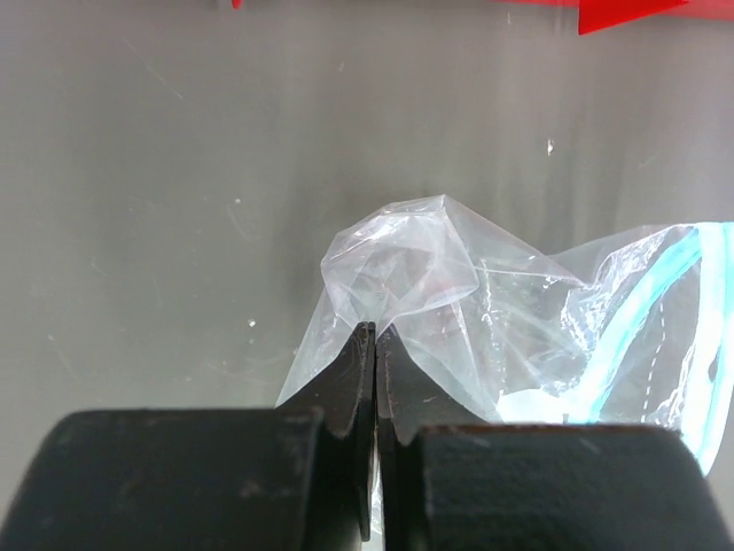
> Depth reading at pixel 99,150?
Approx. 13.7 centimetres.
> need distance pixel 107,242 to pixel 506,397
Approx. 16.6 centimetres.
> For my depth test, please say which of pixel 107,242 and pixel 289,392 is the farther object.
Pixel 289,392.
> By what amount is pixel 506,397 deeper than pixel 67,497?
Approx. 16.5 centimetres.
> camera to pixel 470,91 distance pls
Approx. 18.7 centimetres.
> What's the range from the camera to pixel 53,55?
Approx. 12.8 centimetres.
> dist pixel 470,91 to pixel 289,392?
Approx. 14.4 centimetres.
